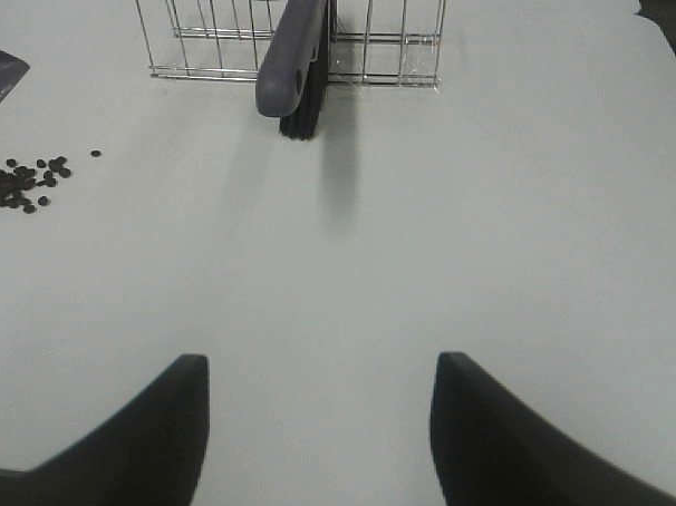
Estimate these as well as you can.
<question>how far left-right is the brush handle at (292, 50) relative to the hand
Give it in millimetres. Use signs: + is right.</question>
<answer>-11</answer>
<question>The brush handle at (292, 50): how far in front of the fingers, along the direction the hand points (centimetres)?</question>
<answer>28.4</answer>
